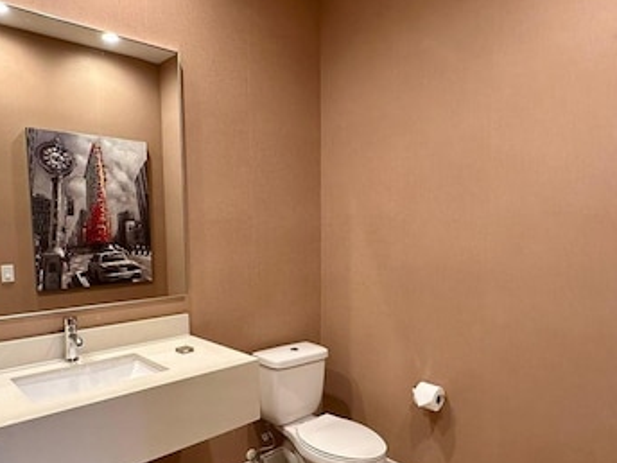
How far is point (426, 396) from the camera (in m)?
2.13
